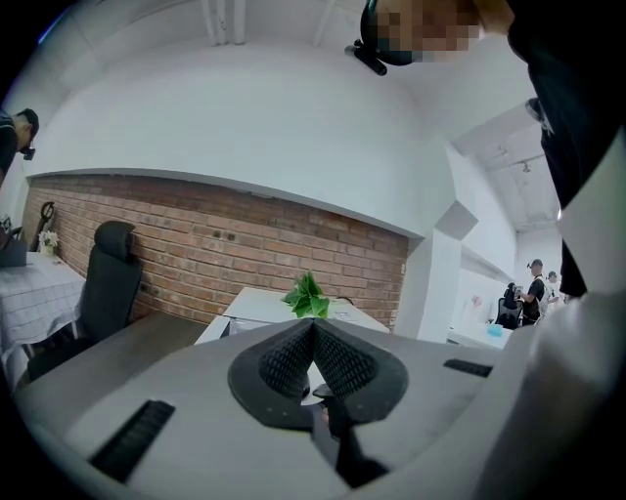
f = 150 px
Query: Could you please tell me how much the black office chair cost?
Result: I'm sorry, but the chair's price can't be told from this photo.
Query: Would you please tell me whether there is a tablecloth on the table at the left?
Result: Yes, the table at the left is covered with a light-coloured cloth.
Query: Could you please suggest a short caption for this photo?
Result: Gripper's fisheye view of a bright workspace
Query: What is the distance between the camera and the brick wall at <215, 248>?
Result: 57.8 cm
